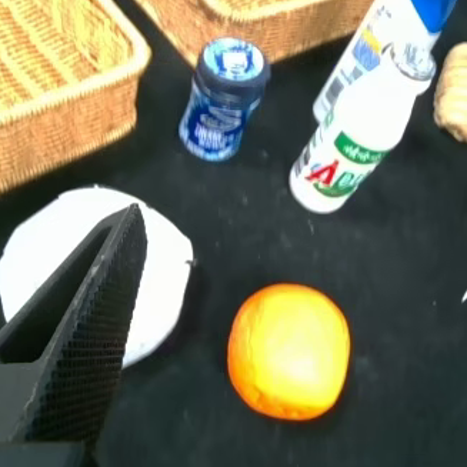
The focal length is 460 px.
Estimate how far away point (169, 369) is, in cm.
27.7
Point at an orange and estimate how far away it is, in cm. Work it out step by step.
Position in the image: (289, 350)
Endpoints: (277, 417), (299, 286)
Apparent size = sqrt((299 - 277)**2 + (417 - 286)**2) = 133 px
Real size ~ 7.2 cm
Depth = focal length * real size / apparent size = 460 * 7.2 / 133 = 24.9 cm
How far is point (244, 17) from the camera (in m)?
0.367
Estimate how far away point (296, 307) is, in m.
0.254
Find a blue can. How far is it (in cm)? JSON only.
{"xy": [232, 70], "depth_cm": 30.5}
